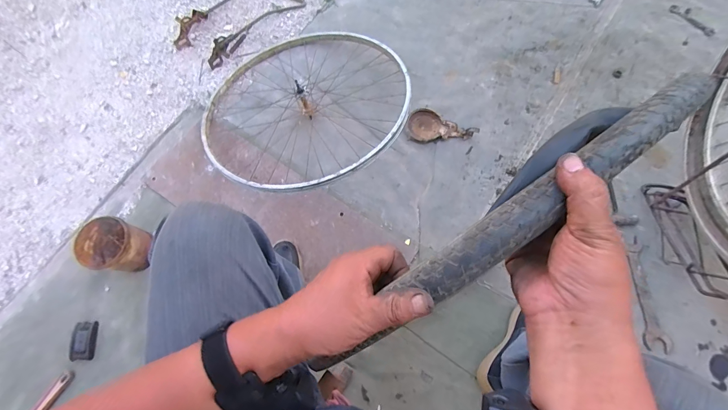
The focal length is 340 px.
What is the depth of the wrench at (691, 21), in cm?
110.6
